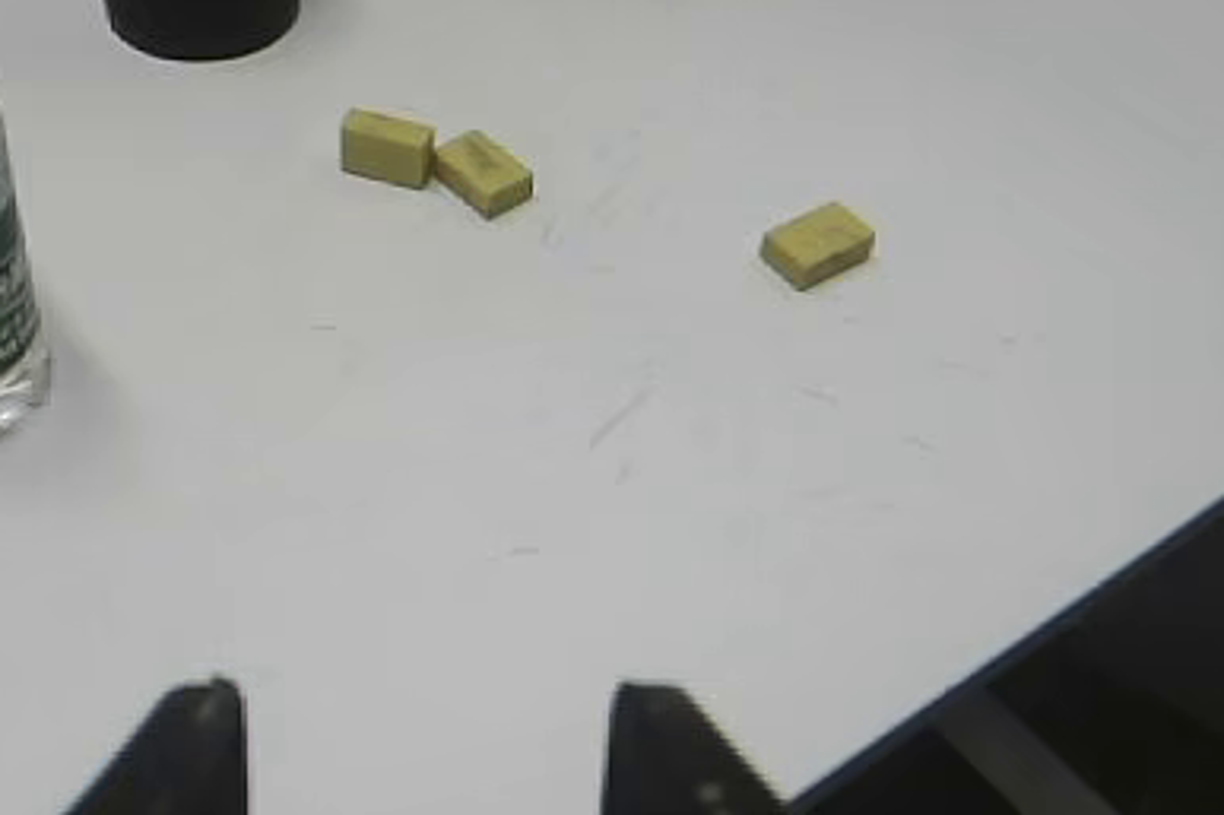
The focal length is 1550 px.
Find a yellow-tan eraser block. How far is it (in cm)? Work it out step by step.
Position in the image: (826, 242)
Opposite edges: (776, 265), (865, 224)
Size in the image = √((865 - 776)² + (265 - 224)²) = 98 px
Real size ≈ 3.4 cm
Depth = focal length × real size / size in the image = 1550 × 3.4 / 98 = 53.8 cm
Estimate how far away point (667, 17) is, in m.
0.624
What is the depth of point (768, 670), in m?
0.414
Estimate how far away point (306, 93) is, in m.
0.586
